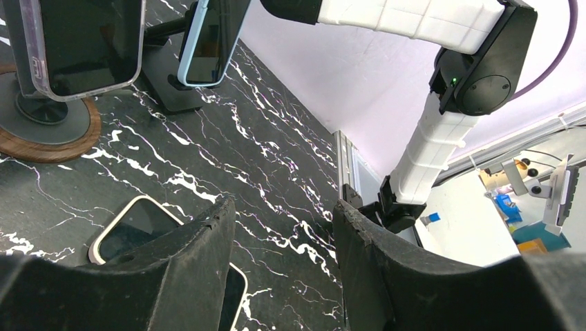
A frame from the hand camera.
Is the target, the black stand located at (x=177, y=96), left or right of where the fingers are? left
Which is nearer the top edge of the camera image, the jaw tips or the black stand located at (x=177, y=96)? the black stand located at (x=177, y=96)
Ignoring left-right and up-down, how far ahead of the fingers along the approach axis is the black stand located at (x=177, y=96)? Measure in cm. 23.6 centimetres
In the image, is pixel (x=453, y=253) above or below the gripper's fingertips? below
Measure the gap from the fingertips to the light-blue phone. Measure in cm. 26.0 centimetres
